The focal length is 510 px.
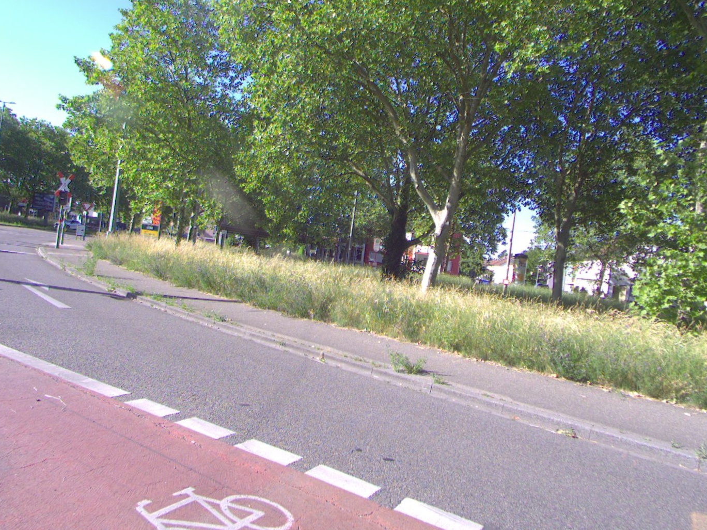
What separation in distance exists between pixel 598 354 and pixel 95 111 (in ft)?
78.7

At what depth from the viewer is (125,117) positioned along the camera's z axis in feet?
72.2

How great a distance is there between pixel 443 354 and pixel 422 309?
6.51 feet

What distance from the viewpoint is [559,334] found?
8.76 meters

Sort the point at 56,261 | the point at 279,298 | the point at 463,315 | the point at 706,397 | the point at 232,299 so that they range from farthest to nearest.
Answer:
the point at 56,261, the point at 232,299, the point at 279,298, the point at 463,315, the point at 706,397

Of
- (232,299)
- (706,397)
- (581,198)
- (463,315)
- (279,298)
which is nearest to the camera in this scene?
(706,397)

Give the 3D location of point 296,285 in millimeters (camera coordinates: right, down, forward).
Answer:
(-1339, 460, 11821)

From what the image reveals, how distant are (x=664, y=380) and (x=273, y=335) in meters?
6.23

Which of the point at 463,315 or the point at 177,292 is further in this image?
the point at 177,292

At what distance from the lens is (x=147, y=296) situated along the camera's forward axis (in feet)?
41.0

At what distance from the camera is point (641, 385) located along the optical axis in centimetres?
760

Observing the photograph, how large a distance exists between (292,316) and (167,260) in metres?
7.98

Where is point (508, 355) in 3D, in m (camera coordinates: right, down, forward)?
(2.68, 1.51, 8.90)

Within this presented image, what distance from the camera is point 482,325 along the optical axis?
979cm

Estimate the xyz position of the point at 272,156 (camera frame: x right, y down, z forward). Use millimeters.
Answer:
(-2735, -3502, 17070)

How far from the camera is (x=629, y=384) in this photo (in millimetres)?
7787

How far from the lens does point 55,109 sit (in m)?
23.0

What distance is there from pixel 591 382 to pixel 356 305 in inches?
203

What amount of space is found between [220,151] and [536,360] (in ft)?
66.7

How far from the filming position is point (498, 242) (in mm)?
54061

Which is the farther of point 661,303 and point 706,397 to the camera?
point 661,303

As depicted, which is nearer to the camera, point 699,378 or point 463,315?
point 699,378

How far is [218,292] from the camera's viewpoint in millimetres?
14252
